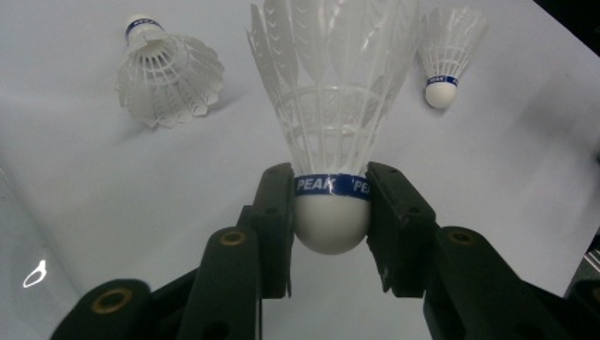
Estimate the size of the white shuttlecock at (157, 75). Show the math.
Real span ≈ 6.2 cm
Endpoints: (125, 60), (214, 102)
Span in the image = √((214 - 125)² + (102 - 60)²) = 98 px
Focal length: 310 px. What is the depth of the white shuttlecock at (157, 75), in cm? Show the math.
Depth = focal length · real span / span in the image = 310 · 6.2 / 98 = 19.6 cm
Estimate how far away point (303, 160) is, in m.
0.08
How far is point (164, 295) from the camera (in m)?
0.06
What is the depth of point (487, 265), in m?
0.06
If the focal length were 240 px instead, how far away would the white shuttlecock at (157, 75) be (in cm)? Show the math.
Depth = focal length · real span / span in the image = 240 · 6.2 / 98 = 15.2 cm
